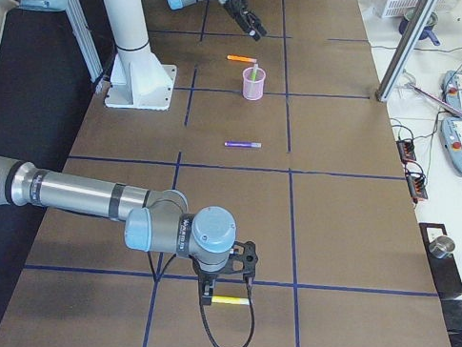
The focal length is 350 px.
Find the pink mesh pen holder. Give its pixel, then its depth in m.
(252, 84), 1.408 m
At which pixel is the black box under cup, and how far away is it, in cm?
(446, 273), 106.5 cm
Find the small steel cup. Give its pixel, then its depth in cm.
(440, 248), 107.6 cm
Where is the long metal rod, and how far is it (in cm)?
(424, 93), 158.7 cm
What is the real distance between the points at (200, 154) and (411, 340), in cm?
84.5
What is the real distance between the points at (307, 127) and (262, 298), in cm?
68.5
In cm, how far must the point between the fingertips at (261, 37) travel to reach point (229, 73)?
30.0
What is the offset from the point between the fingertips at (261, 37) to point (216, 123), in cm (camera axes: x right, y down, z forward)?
-16.3, 29.3, 10.0
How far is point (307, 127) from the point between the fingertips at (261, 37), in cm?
37.2
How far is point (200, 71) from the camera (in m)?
1.548
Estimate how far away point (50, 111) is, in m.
1.307
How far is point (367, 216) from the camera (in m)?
1.131
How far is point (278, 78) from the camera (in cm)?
151.9
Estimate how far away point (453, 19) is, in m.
1.966
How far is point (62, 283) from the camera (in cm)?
100.8
